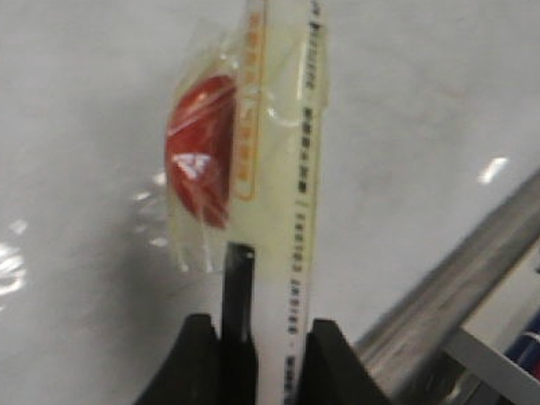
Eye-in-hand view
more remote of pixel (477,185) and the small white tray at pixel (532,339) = small white tray at pixel (532,339)
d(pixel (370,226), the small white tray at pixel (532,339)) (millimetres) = 261
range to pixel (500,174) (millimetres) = 255
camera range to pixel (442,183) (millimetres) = 232
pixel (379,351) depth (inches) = 7.8
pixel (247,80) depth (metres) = 0.104
